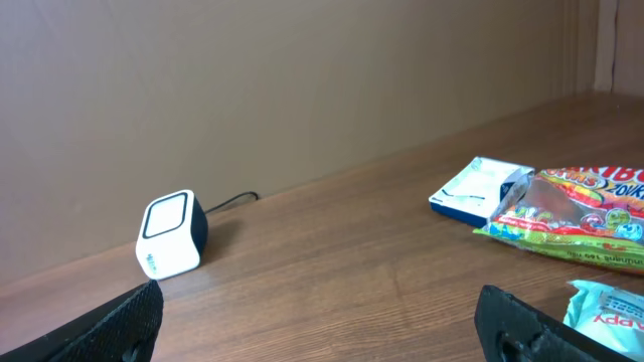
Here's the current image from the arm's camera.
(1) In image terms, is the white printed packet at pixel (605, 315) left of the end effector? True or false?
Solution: False
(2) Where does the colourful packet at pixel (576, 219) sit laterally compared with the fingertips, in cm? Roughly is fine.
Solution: 25 centimetres right
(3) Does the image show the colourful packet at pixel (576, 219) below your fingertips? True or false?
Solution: False
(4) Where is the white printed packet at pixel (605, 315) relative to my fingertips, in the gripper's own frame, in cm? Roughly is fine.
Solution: 18 centimetres right, then 9 centimetres down, then 8 centimetres forward
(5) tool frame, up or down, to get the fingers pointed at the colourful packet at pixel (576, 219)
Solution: Down
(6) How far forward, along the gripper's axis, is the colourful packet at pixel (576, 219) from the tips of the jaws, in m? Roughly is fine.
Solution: Approx. 0.20 metres
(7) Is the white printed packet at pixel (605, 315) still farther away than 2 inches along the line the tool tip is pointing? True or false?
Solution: True
